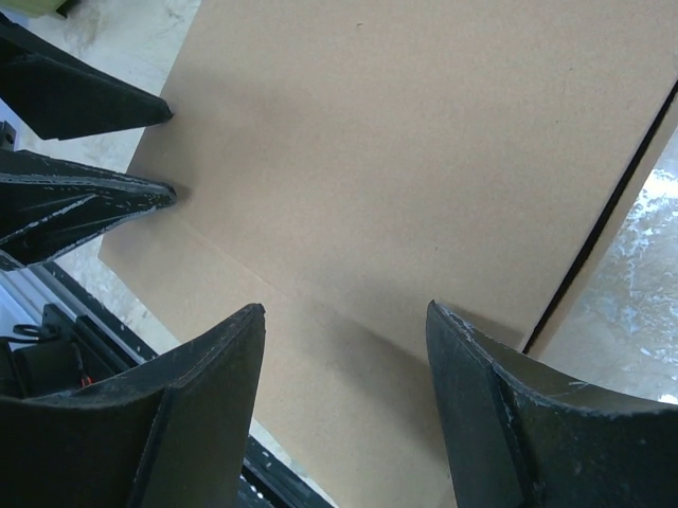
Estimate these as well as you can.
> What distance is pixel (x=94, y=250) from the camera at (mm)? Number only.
494
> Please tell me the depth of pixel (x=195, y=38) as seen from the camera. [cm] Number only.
25.1
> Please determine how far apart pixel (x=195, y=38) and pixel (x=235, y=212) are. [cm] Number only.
12.2
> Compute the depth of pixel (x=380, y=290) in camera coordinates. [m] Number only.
0.169
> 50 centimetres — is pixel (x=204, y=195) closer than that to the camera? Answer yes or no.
yes
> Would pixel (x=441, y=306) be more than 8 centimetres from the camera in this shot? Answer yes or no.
yes
